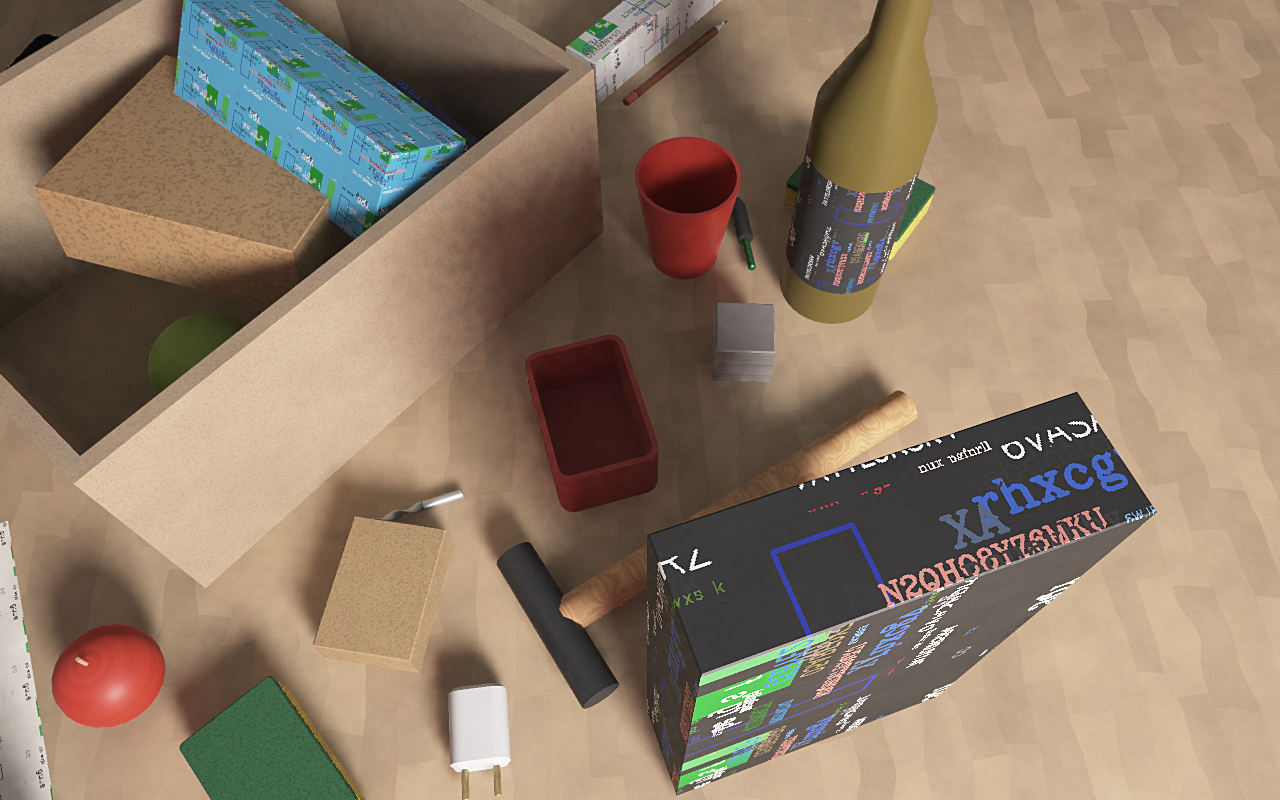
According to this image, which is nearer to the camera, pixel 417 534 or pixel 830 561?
pixel 830 561

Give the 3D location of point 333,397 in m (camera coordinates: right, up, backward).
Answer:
(-0.201, 0.002, -0.631)

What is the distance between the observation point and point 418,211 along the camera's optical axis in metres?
0.59

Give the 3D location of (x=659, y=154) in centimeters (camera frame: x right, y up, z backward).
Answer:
(1.5, 18.4, -72.2)

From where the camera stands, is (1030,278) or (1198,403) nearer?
(1198,403)

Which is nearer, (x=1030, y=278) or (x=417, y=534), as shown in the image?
(x=417, y=534)

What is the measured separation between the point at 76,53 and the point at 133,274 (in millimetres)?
175

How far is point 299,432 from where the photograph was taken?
62.5 centimetres

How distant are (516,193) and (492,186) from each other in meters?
0.03

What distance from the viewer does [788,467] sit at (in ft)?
2.16

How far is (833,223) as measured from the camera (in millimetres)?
647

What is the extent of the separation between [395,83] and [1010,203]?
514mm

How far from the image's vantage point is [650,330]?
0.74m

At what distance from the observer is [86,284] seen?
765 mm

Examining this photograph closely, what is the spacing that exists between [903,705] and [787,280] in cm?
32.1

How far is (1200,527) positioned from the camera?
0.66 metres

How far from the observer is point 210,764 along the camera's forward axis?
1.845ft
